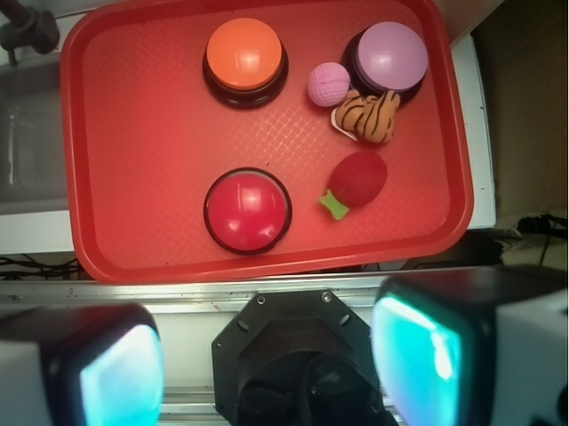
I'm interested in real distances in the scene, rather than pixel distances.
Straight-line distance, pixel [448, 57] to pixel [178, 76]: 11.4 inches.
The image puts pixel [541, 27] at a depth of 9.2 inches.
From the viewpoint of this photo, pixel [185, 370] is 11.5 inches away.
